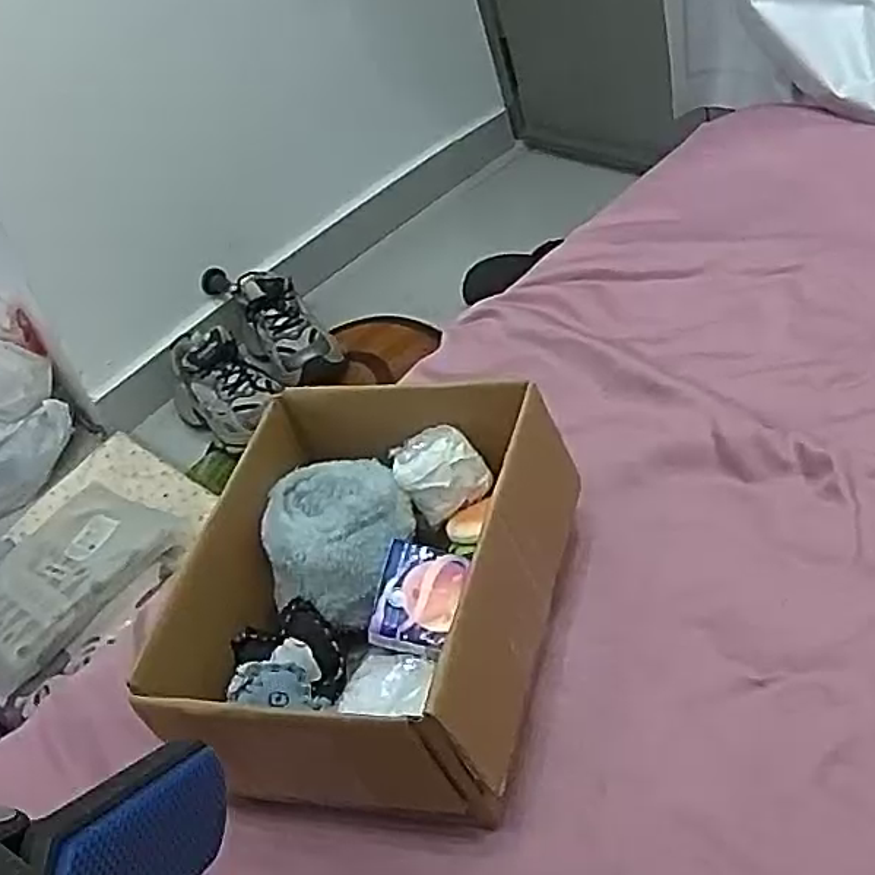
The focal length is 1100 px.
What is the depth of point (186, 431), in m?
1.50
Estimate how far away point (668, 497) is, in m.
0.58
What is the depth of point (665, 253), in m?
0.75
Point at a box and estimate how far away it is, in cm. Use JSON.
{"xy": [322, 760], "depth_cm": 43.9}
